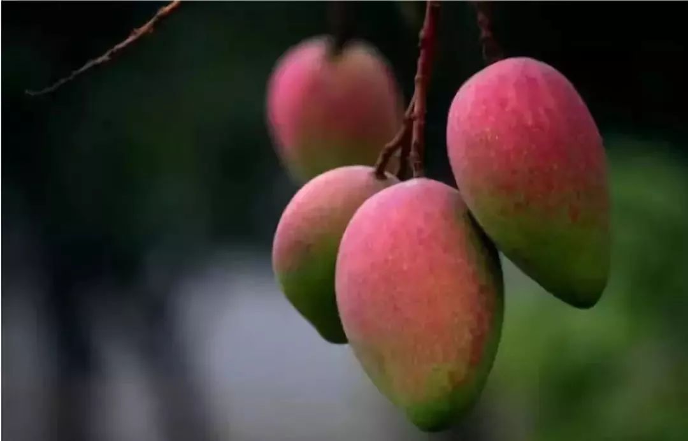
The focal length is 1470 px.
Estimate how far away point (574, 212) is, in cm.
69.3
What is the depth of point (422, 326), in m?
0.687
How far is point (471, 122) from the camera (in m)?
0.704
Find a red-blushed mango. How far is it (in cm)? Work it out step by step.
Position in the image: (420, 300)
Opposite edges: (404, 182), (441, 428)
Size in the image = √((441 - 404)² + (428 - 182)²) = 249 px
Actual size ≈ 11.8 cm
Distance = focal length × actual size / size in the image = 1470 × 11.8 / 249 = 69.7 cm
